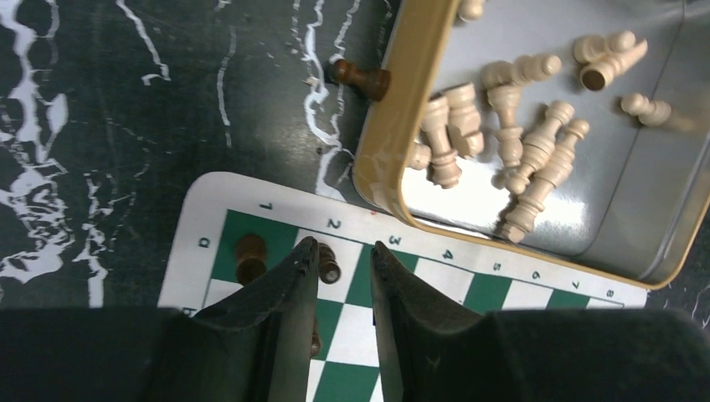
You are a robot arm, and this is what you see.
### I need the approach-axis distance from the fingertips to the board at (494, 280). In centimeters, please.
about 2.9 cm

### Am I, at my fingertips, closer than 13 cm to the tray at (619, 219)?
nope

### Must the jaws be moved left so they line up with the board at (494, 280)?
nope

